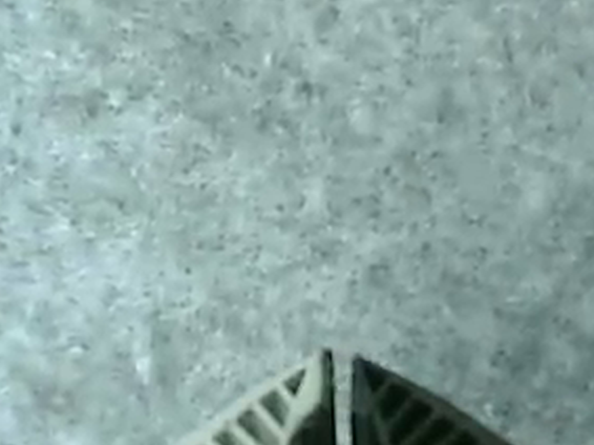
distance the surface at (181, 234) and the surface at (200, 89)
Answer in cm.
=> 2.2 cm
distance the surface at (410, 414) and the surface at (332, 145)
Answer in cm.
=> 4.7 cm
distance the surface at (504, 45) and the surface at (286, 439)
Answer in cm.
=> 6.8 cm
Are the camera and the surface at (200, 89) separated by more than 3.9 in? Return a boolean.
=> True
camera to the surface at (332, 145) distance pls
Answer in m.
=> I'd estimate 0.145 m.
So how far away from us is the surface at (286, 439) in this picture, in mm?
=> That's 110 mm.
